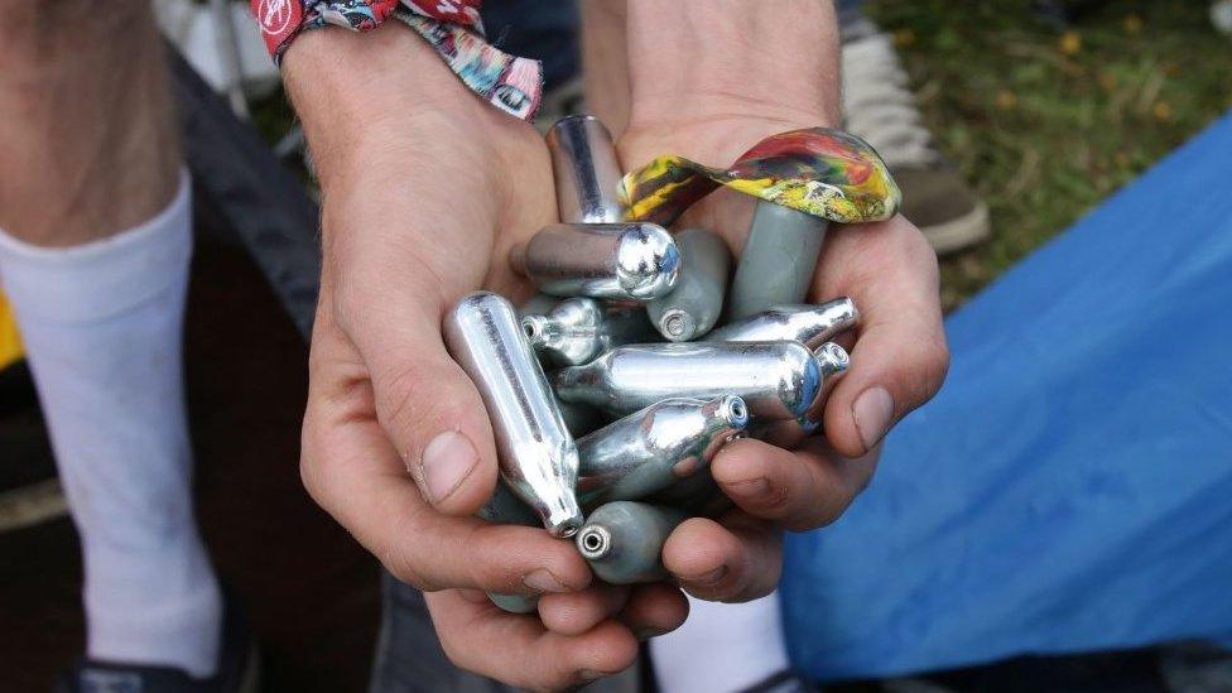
Depth estimate for the silver nitrous oxide cylinder located at (703, 376), please. Measure in meters. Leave out the unit.
Answer: 0.424
I'd like the real length of the silver nitrous oxide cylinder located at (703, 376), please. Measure in meters. Leave out the unit.
Answer: 0.062
